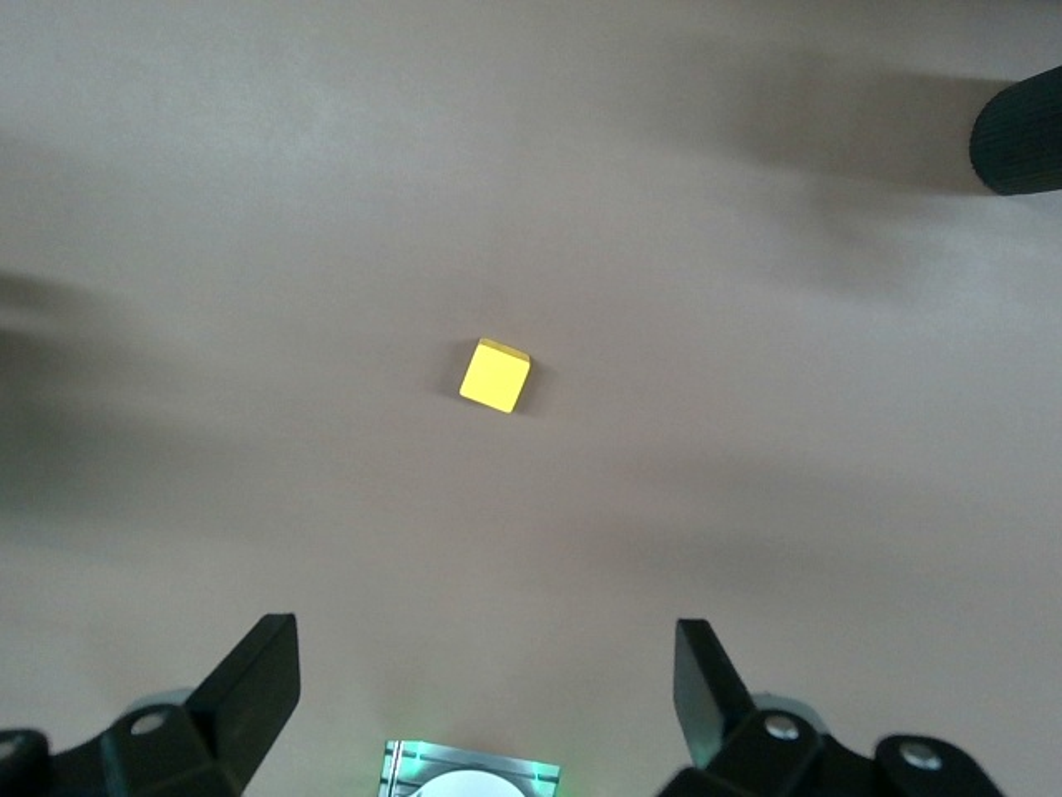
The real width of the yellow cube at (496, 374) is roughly 5.0 cm.
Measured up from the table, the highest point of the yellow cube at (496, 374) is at 5.0 cm.
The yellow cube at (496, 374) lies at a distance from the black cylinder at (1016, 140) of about 46.8 cm.
